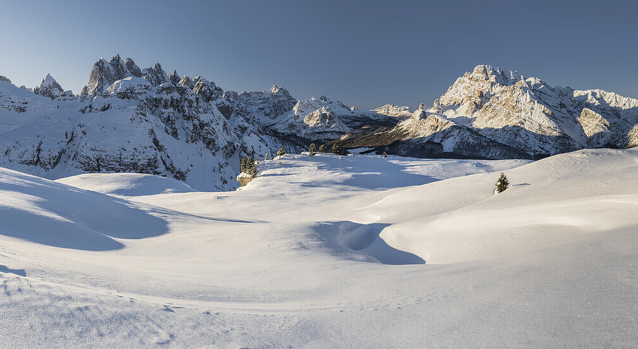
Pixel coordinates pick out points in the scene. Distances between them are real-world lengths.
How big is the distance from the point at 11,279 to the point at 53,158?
7485cm

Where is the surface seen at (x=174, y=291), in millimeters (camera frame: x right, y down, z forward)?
(-1984, 1608, 3746)

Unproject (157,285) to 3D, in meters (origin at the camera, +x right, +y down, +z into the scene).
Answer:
(-2.30, 1.59, 3.90)

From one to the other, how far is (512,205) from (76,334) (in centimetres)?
946

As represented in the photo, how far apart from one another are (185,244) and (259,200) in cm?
1549

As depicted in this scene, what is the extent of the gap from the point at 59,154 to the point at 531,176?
259 feet

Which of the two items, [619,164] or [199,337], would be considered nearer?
[199,337]

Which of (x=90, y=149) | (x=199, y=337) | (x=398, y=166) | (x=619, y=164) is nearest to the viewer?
(x=199, y=337)

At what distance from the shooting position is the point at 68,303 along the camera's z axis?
2.65 meters

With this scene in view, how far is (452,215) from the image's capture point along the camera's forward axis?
9.01m

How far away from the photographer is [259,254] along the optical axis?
6708mm

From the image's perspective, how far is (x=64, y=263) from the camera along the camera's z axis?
4188mm

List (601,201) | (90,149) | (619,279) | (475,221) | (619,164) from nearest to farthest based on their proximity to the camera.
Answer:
(619,279), (601,201), (475,221), (619,164), (90,149)

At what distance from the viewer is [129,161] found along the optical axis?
204ft

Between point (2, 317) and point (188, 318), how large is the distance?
147cm

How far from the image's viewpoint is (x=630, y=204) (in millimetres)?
5351

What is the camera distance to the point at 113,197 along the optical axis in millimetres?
15389

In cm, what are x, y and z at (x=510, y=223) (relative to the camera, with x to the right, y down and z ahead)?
(467, 121, 687)

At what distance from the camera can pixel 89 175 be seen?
32.9 meters

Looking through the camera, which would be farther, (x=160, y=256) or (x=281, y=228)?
(x=281, y=228)

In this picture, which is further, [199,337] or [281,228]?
[281,228]

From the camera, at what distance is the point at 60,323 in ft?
7.89

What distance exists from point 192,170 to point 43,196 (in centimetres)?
7241
